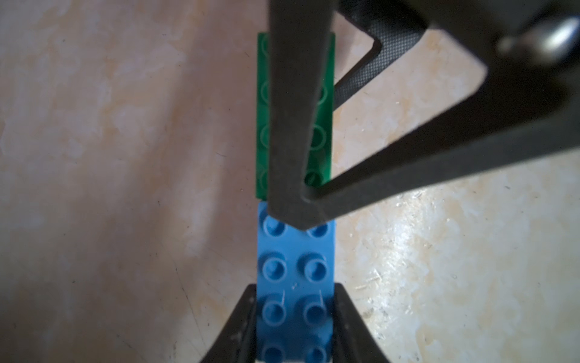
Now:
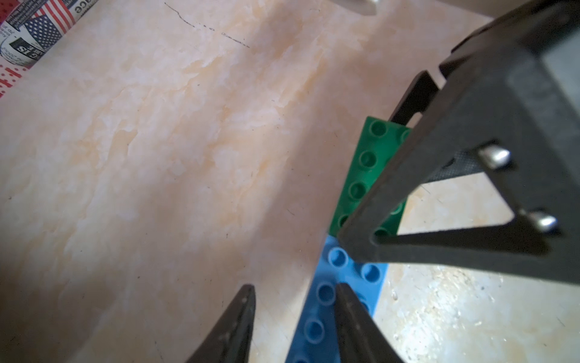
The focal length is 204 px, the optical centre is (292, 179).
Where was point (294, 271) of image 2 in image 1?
[241, 211]
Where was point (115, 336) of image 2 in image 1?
[70, 348]
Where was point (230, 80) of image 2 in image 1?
[103, 24]
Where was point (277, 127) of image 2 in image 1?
[179, 65]
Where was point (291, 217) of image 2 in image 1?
[223, 159]
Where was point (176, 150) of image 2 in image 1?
[66, 129]
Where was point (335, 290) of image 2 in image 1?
moved
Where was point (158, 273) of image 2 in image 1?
[95, 268]
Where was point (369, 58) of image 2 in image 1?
out of view
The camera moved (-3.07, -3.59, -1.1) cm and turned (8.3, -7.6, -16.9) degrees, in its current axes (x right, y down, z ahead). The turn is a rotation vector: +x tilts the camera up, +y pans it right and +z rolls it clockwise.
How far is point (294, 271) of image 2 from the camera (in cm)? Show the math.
In image 1: (241, 211)
Lens distortion: small, but non-square pixels can throw off triangulation
Estimated depth ≈ 17.5 cm
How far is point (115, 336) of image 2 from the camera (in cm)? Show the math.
In image 1: (70, 348)
Lens distortion: small, but non-square pixels can throw off triangulation
Estimated depth ≈ 18.3 cm
